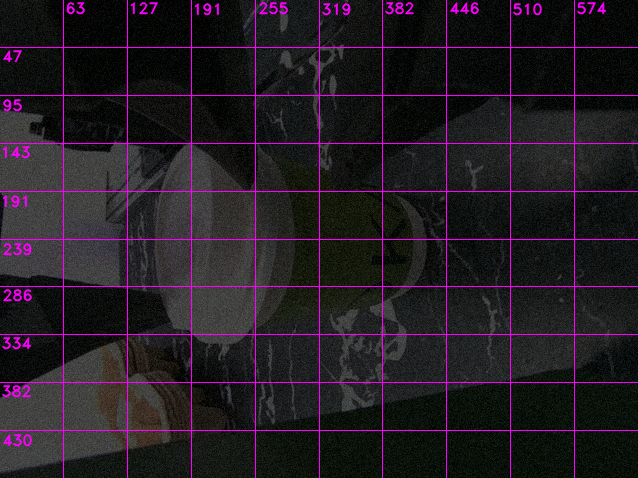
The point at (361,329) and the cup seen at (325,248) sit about 10.8cm from each other.
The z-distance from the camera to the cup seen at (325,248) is 16.8cm.
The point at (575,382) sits 15.0cm from the camera.
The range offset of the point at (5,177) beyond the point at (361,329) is 37.4cm.
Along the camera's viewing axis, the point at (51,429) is 58.8cm out.
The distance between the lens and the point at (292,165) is 17.2cm.
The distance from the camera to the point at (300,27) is 33.2cm.
